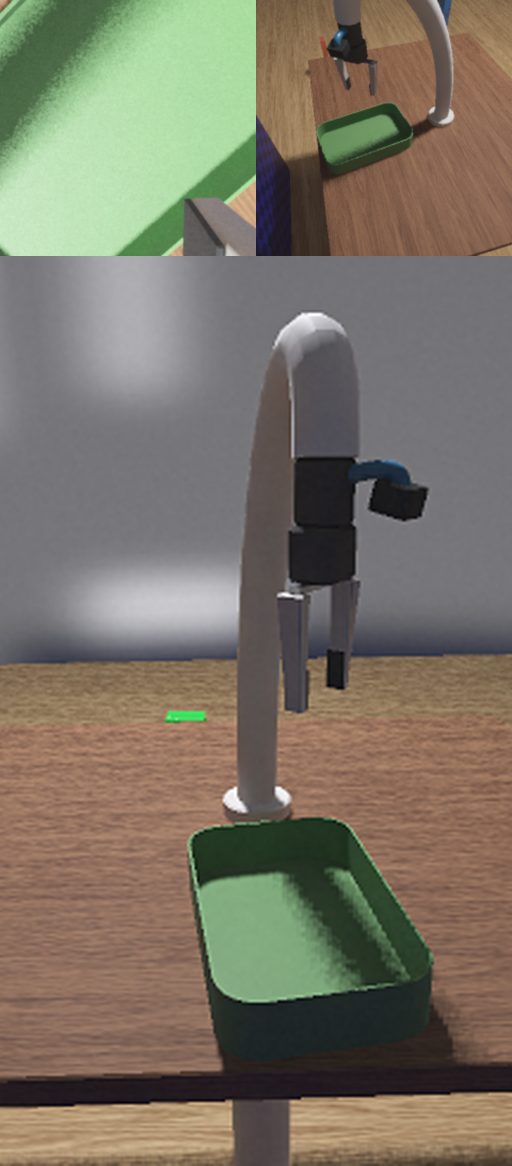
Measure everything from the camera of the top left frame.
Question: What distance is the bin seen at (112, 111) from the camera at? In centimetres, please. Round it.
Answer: The camera is 40 centimetres from the bin seen at (112, 111).

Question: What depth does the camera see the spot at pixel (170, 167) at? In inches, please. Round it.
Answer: The depth is 16 inches.

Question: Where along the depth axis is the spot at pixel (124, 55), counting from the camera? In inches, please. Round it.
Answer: Looks like 16 inches.

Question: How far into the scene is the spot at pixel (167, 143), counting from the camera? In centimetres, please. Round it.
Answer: Somewhere near 41 centimetres.

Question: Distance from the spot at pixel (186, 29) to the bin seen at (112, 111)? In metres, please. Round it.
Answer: It comes to 0.07 metres.

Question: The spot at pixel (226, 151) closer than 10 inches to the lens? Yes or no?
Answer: no

